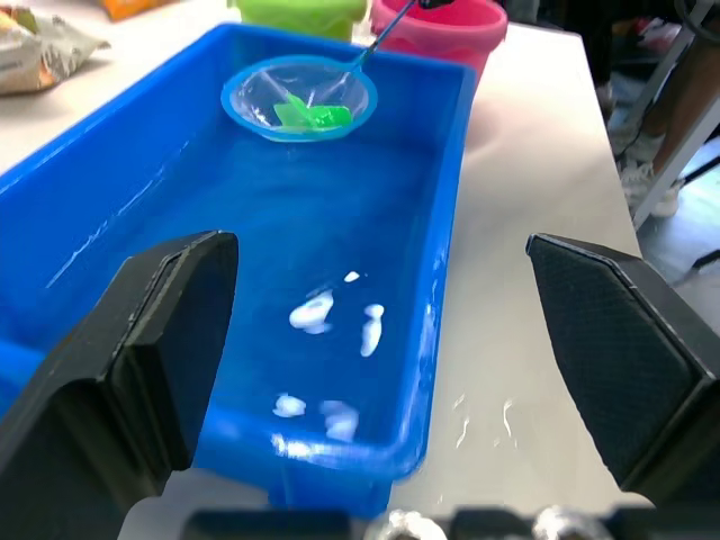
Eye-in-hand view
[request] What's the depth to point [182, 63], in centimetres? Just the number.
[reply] 27.7
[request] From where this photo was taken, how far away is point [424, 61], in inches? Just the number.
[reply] 12.2
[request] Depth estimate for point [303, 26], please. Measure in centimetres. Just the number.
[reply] 34.8
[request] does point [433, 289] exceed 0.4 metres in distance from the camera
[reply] Nope.
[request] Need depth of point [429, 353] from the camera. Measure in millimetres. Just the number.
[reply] 148
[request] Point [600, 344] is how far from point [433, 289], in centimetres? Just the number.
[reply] 9.7
